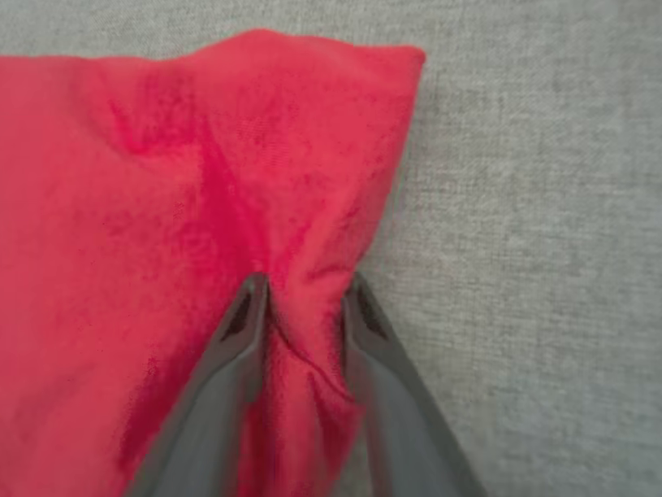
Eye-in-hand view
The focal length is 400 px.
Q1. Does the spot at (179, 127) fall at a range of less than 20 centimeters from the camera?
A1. yes

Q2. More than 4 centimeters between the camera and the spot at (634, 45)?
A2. yes

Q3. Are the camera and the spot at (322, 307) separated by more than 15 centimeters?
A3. no

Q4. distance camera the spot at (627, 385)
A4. 8.3 centimeters

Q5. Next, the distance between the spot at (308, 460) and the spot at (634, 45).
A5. 12.0 centimeters

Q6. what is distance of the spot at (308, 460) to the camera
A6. 8.2 centimeters

